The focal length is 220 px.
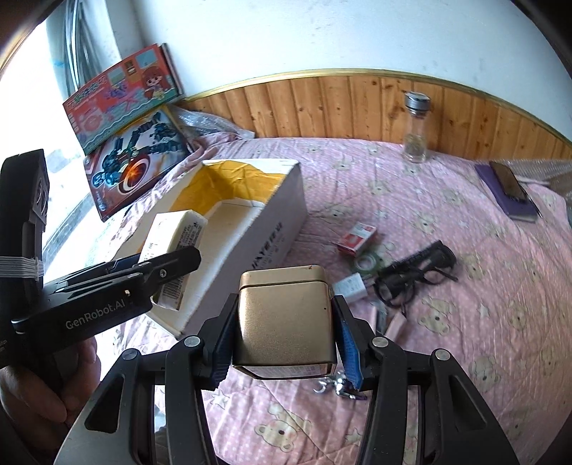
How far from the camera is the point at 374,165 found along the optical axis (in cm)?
49.9

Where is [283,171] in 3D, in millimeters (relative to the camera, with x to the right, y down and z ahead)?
(-4, -121, 364)

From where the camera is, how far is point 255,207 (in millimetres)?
470

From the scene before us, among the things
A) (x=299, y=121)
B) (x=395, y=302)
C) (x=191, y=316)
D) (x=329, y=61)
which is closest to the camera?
(x=191, y=316)

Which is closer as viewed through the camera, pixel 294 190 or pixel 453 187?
pixel 294 190

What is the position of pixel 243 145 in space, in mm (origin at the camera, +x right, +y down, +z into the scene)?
(-148, -344, 722)

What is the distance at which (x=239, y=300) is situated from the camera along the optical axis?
0.105 metres

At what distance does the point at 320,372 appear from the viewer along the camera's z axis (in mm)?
92

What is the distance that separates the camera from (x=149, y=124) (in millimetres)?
663

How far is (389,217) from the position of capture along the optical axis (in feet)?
1.240

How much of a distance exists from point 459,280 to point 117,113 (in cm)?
114.9

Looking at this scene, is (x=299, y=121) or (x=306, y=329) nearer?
(x=306, y=329)

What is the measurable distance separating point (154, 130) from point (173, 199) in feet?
1.779

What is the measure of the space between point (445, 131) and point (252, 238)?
0.620 meters

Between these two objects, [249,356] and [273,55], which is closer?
[249,356]

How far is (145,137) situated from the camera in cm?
65.6

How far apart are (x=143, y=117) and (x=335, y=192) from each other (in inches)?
32.47

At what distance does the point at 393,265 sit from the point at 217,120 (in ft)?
2.622

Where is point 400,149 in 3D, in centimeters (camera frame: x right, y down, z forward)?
(33.1, -26.7, 53.3)

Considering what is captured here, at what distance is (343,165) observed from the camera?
1.710 feet

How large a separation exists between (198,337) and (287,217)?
267 millimetres

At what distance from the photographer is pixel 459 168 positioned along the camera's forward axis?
17.15 inches

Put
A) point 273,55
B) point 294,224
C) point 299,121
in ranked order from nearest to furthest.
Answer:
point 294,224, point 273,55, point 299,121
